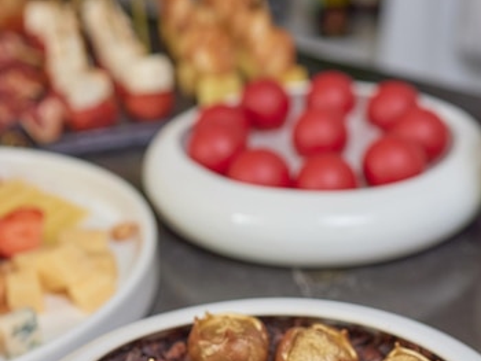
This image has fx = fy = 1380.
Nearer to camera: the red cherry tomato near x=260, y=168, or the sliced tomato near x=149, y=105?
The red cherry tomato
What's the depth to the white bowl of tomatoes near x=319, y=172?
75.1 cm
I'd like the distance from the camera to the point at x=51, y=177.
84.2 cm
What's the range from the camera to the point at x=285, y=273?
75.1 cm
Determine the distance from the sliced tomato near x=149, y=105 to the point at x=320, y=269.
24.2 cm
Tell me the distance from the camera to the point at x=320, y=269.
75.4 cm
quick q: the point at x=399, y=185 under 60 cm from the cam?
No
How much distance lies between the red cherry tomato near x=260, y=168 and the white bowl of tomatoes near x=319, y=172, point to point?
3.3 cm
